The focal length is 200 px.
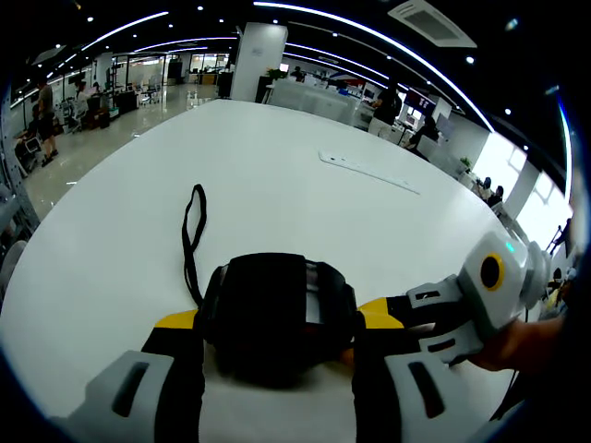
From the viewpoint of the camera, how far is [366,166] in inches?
17.64

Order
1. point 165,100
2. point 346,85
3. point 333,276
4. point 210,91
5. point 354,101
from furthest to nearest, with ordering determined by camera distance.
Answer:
1. point 346,85
2. point 210,91
3. point 165,100
4. point 354,101
5. point 333,276

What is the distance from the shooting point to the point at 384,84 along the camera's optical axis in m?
4.53

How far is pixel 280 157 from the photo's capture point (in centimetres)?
36.1

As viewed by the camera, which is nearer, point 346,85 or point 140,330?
point 140,330

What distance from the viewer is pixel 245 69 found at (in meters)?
3.54

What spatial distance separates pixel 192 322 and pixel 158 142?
399 millimetres

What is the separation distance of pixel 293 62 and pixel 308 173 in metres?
6.86

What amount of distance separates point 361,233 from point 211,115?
56.9cm

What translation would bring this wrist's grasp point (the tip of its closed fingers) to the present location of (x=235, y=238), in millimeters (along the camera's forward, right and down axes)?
(78, -57, -45)

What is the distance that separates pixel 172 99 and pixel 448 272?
17.481ft

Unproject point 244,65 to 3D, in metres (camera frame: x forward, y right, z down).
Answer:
(3.460, -1.070, -3.913)

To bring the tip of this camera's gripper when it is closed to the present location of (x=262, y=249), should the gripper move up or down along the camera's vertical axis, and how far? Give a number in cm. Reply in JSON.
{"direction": "up", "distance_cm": 3.4}

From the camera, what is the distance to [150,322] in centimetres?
10.9

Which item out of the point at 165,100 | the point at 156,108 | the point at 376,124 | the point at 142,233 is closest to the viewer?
the point at 142,233

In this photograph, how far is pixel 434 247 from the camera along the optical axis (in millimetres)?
271

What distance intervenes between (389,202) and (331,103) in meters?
0.78

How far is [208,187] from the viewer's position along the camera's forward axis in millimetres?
244

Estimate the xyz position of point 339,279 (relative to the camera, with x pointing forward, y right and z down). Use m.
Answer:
(0.092, 0.026, 0.027)

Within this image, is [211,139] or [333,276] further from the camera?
[211,139]

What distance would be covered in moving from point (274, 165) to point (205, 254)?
0.700 ft

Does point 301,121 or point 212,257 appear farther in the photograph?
point 301,121

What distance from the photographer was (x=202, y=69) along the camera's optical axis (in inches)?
154.06

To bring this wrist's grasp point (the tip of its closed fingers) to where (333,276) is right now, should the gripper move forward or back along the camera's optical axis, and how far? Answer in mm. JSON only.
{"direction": "back", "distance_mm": 26}

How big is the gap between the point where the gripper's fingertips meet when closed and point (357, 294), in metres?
0.09

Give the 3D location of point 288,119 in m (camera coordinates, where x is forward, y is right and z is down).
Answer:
(0.640, 0.002, -0.388)

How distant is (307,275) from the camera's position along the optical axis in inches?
3.29
